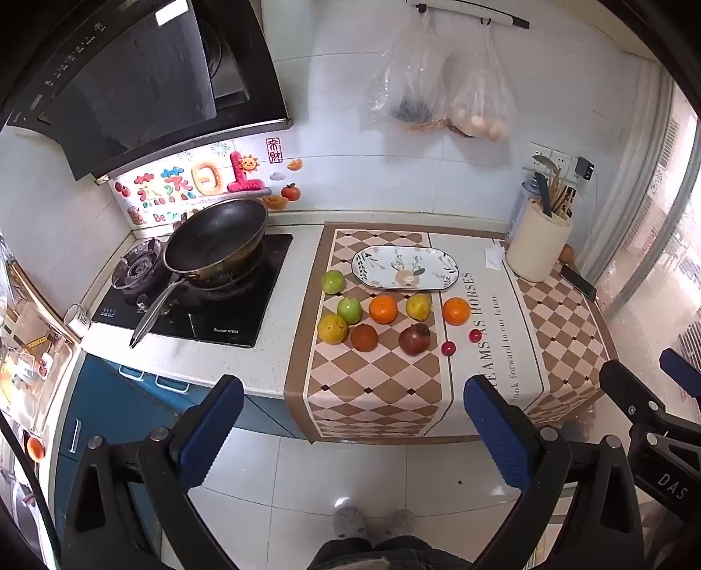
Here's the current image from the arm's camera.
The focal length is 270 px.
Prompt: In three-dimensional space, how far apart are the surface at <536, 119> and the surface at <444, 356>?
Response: I get 70.3 centimetres.

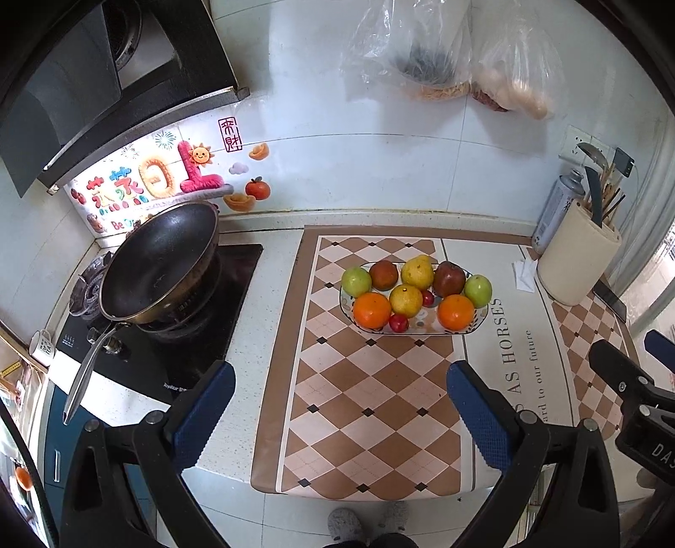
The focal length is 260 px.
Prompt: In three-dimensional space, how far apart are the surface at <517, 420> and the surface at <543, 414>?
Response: I get 42.1 centimetres.

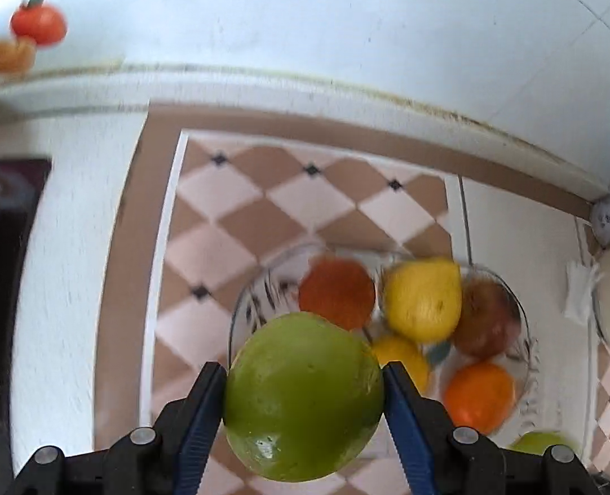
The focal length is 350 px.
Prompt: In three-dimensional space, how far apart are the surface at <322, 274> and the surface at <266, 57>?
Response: I get 19.3 centimetres.

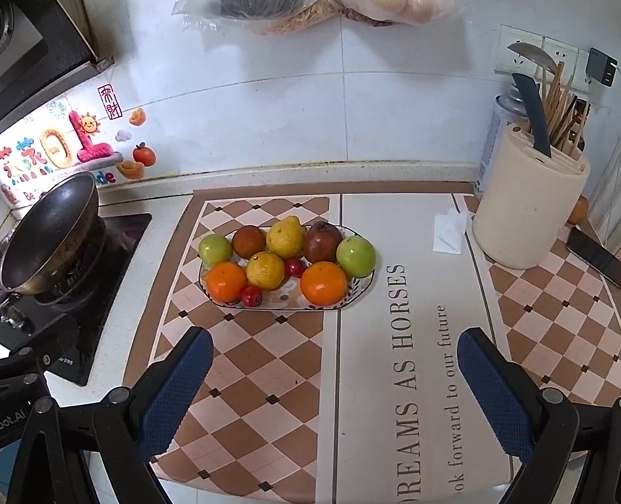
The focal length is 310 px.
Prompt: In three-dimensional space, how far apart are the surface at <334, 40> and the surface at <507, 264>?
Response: I get 46.1 centimetres.

